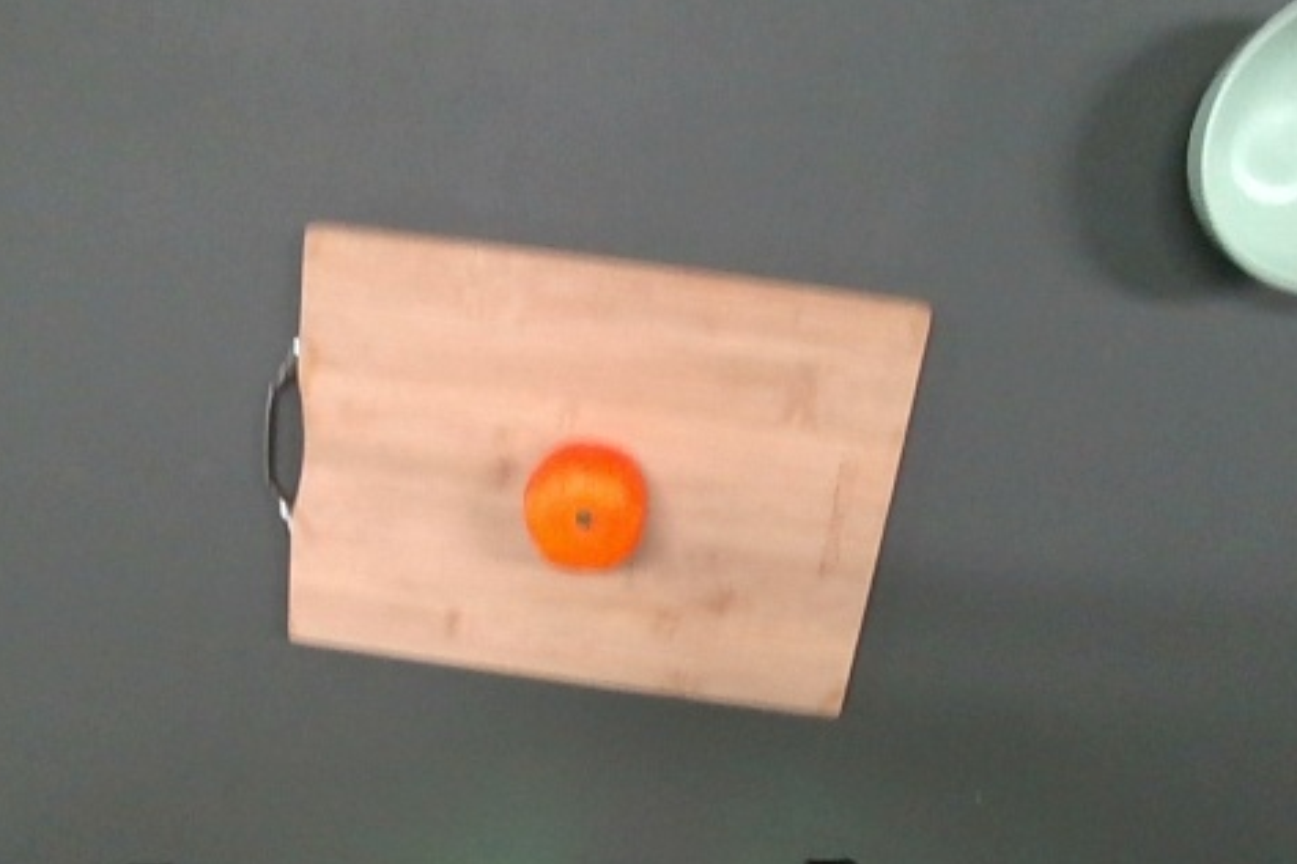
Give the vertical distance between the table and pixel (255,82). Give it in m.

0.000 m

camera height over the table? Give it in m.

0.578 m

